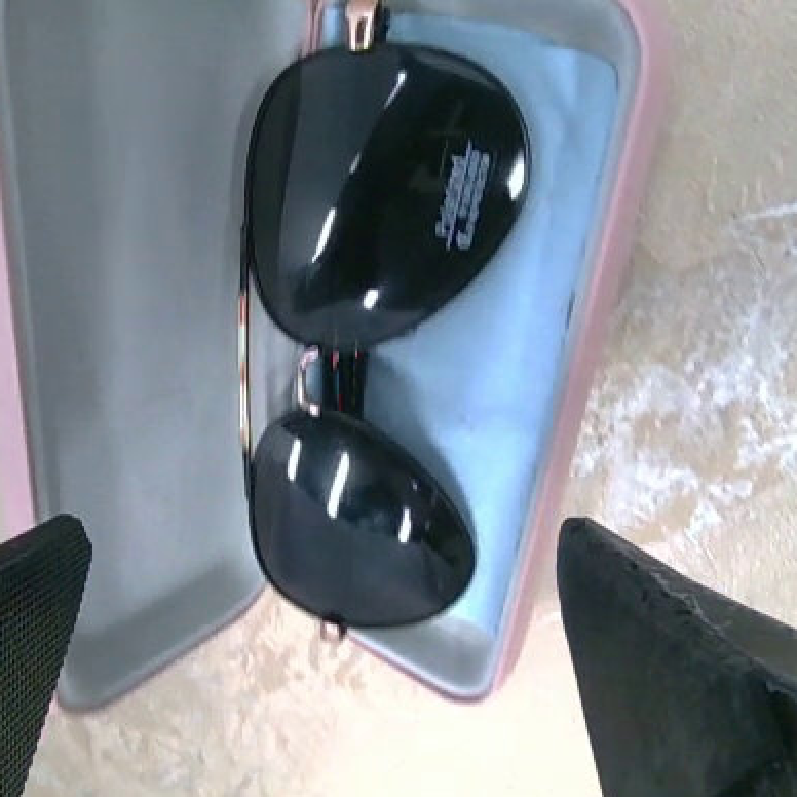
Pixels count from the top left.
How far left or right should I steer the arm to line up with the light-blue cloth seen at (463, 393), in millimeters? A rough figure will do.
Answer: 32 millimetres right
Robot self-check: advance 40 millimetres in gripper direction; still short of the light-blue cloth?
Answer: Yes
